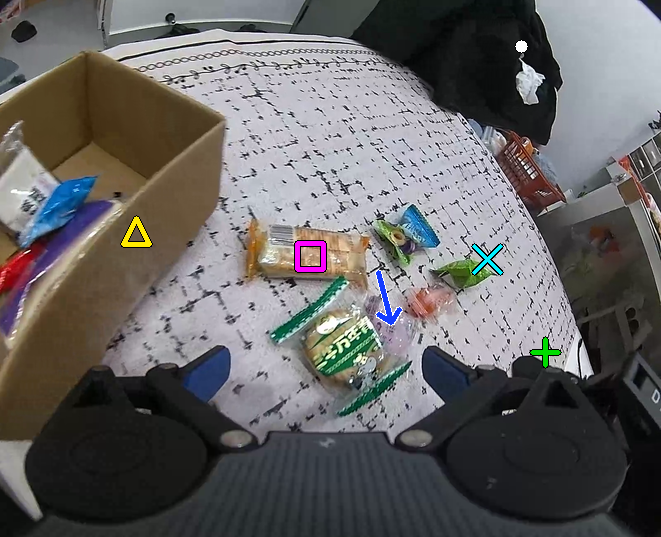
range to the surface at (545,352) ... 335 millimeters
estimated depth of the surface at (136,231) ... 119 millimeters
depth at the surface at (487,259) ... 342 millimeters
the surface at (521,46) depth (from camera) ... 402 millimeters
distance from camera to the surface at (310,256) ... 217 millimeters
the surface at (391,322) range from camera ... 221 millimeters
